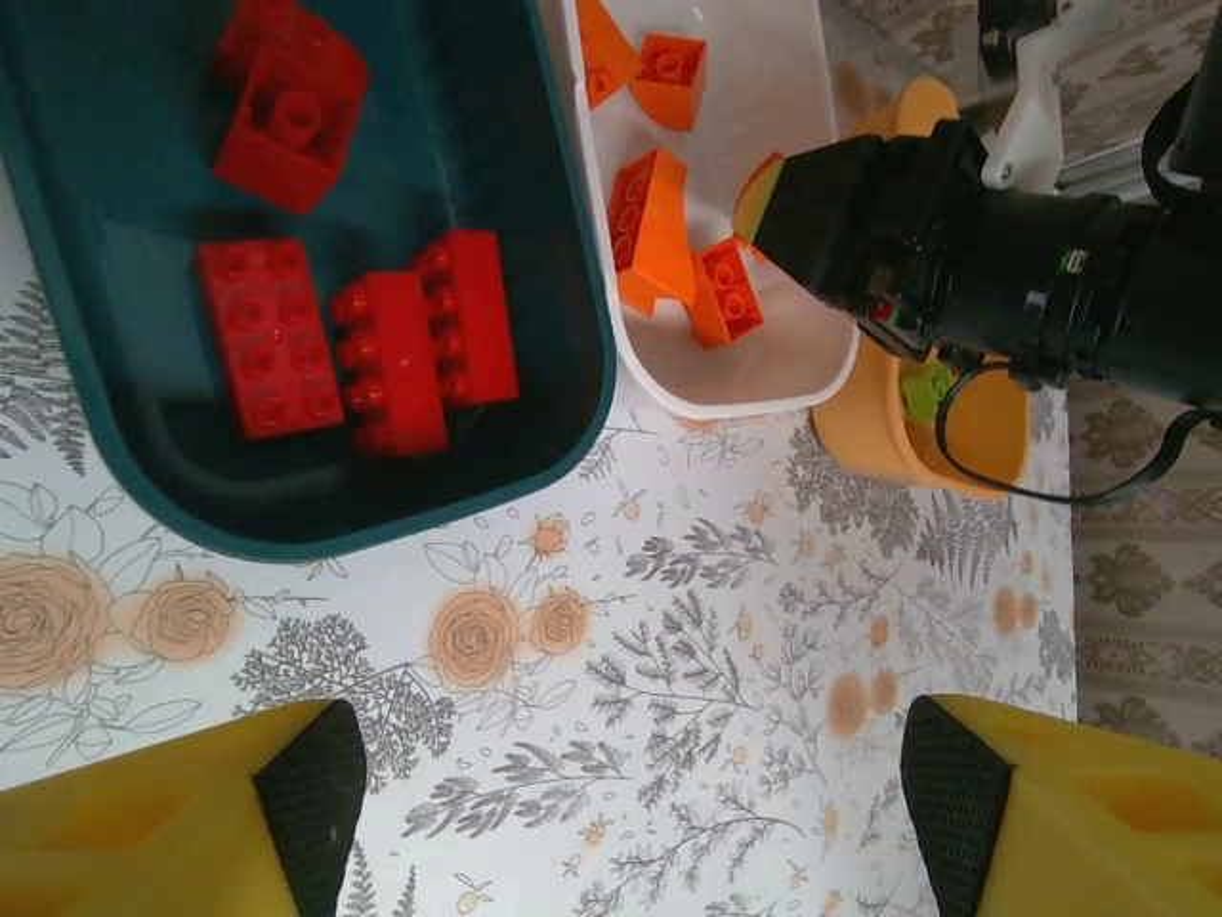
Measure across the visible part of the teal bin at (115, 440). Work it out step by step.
Physical span ≈ 16.6 cm
Edges: (42, 281), (604, 281)
Span in the image = 604 - 42 = 562 px
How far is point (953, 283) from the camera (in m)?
0.252
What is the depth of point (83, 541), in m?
0.226
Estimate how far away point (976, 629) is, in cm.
55.8
